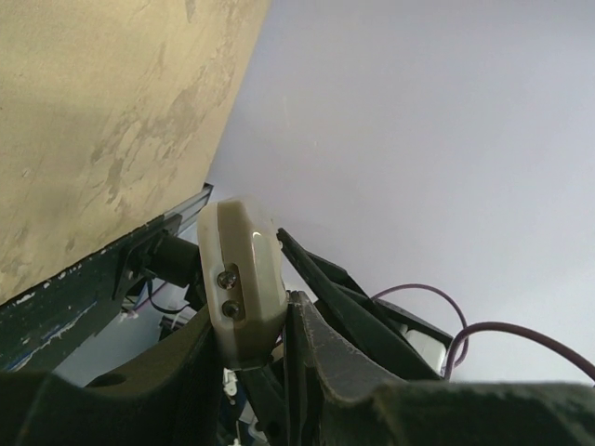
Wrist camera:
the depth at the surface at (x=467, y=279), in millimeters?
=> 831 millimeters
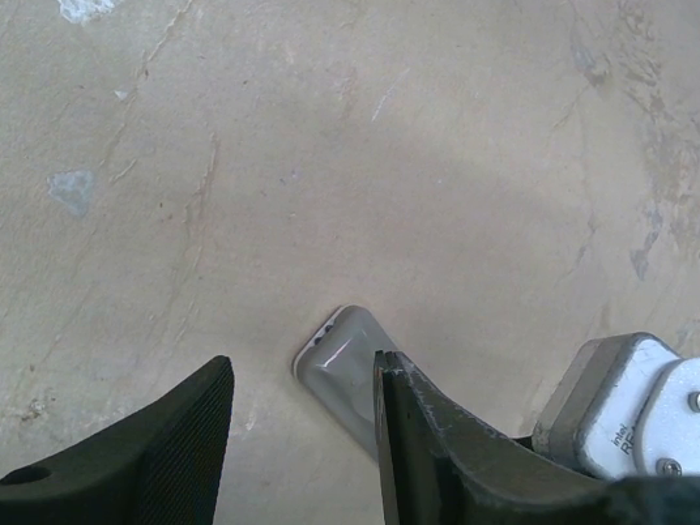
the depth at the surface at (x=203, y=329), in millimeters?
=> 250 millimeters
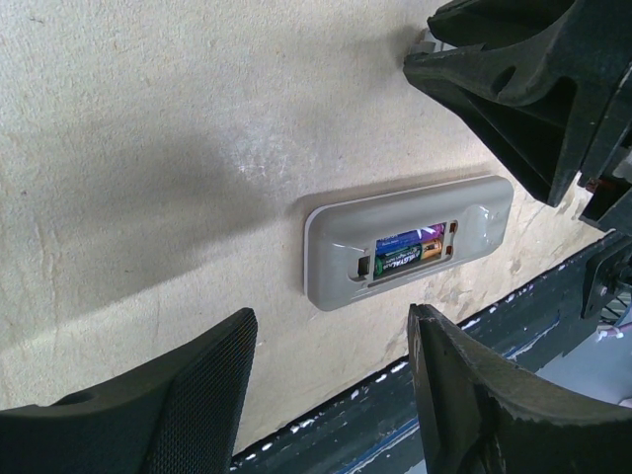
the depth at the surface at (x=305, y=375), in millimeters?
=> 229 millimeters
